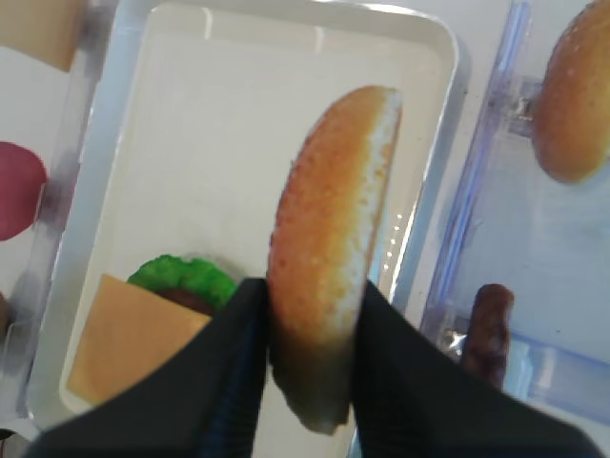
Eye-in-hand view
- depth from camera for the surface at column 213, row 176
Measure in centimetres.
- That's 34.6 centimetres.
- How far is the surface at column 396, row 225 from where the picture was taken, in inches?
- Its depth is about 12.0 inches.
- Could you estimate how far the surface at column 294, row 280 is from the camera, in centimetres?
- Looks like 10.3 centimetres.
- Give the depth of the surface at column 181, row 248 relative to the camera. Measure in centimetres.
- The surface at column 181, row 248 sits about 35.3 centimetres away.
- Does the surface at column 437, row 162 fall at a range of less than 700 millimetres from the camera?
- Yes
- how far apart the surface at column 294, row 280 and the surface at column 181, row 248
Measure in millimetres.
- Somewhere around 267 millimetres.
